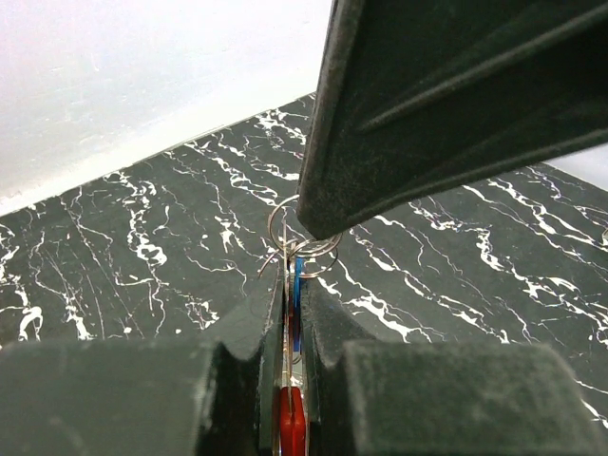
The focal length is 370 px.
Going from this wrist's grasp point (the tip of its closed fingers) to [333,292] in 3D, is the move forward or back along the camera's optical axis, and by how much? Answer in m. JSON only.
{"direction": "forward", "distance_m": 0.241}

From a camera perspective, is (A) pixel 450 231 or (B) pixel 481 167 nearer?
(B) pixel 481 167

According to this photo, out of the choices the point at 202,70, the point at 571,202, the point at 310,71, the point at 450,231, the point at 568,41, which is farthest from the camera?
the point at 310,71

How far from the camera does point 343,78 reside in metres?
0.078

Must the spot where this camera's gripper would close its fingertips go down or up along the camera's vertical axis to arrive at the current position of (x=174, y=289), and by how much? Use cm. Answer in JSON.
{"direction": "down", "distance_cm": 4.3}

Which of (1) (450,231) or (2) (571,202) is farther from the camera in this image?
(2) (571,202)

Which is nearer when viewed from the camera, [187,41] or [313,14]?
[187,41]

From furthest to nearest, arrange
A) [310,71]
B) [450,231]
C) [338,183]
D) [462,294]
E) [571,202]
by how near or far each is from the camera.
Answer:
[310,71] → [571,202] → [450,231] → [462,294] → [338,183]

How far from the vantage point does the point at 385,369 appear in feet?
0.104

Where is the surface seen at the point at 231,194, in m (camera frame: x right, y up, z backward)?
(-0.088, 0.049, -0.501)

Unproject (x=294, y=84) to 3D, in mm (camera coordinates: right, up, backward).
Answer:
(-4, 278, -704)

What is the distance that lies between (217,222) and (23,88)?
27.8cm

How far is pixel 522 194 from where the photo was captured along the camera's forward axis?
50.9 centimetres

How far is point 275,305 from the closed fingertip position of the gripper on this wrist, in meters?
0.049

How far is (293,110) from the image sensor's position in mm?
665

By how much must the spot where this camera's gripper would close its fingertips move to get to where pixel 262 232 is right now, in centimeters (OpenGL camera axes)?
(-4.0, 1.7, -30.1)

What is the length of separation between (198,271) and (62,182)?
262mm

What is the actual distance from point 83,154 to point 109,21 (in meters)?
0.177

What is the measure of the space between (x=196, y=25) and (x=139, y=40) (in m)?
0.087

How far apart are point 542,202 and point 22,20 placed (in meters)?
0.669

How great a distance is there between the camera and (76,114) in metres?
0.488

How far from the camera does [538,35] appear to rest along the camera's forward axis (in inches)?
2.53

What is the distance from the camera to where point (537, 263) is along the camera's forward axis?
422 mm

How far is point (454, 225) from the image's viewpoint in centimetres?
46.4

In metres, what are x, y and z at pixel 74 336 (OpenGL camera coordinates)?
(-0.211, -0.101, -0.349)

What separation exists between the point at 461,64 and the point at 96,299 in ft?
1.320

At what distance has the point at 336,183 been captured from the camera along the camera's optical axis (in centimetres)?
9.6
